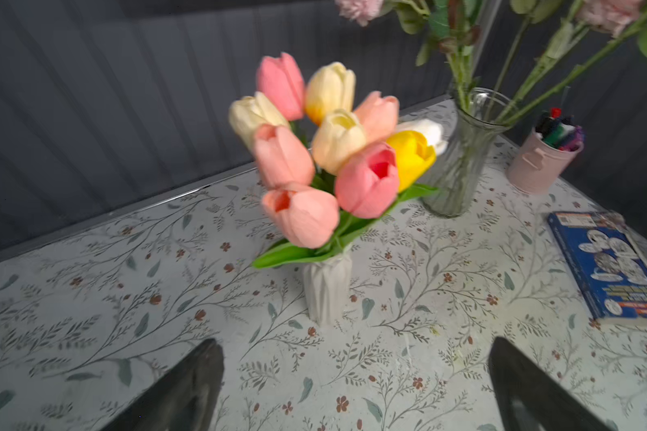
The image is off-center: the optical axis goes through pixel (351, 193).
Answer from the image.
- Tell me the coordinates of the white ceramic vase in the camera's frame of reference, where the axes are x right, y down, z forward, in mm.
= [-27, 79, 290]
